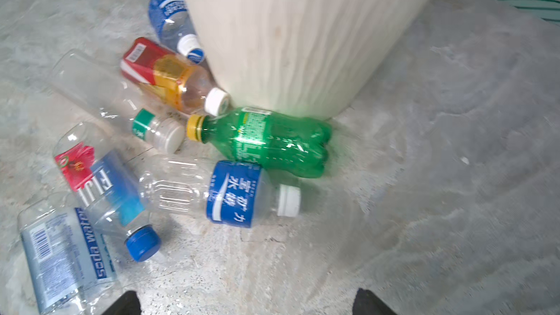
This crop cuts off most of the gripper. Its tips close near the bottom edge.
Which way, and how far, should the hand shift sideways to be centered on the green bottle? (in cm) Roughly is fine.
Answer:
3 cm right.
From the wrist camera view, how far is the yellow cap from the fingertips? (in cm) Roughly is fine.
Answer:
Around 22 cm.
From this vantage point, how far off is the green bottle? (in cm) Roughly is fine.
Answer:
Around 25 cm.
